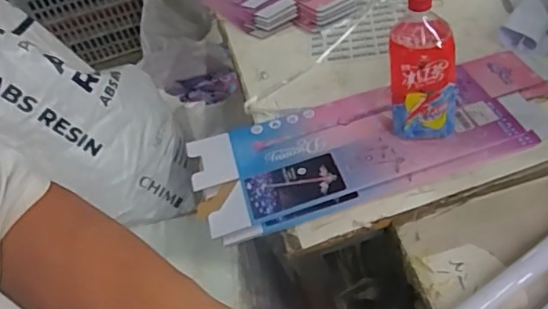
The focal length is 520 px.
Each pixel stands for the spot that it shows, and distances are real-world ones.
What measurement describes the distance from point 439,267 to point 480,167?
17.0 centimetres

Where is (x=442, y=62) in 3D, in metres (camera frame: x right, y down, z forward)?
(0.223, -0.121, 0.657)

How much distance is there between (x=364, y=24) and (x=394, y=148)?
417 mm

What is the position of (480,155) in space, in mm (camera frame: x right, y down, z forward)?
(301, 1, 717)

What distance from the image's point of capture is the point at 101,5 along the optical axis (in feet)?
8.825

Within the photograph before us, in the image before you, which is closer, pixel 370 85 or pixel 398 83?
pixel 398 83

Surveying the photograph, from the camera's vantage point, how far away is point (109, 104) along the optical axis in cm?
105.2

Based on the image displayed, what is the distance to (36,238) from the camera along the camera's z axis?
347 millimetres

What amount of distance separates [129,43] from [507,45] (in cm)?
226.1

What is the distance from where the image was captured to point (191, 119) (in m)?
1.206

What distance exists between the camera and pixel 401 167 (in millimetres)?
728

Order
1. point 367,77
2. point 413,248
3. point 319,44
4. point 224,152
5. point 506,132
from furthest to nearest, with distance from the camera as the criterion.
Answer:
point 319,44, point 367,77, point 224,152, point 506,132, point 413,248

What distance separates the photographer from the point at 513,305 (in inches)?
21.95

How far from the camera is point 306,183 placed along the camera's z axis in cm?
75.1

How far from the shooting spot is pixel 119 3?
2.686 meters

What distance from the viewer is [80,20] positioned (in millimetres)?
2712

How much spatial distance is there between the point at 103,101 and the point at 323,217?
536mm

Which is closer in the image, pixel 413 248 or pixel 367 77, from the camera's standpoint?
pixel 413 248

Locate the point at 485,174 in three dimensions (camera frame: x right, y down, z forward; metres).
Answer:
(0.299, 0.029, 0.696)

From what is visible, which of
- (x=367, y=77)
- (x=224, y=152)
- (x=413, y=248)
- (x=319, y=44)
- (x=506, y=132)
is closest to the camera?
(x=413, y=248)

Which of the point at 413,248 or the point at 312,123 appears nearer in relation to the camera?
the point at 413,248

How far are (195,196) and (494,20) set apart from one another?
713 millimetres

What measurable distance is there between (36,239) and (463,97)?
2.182 feet
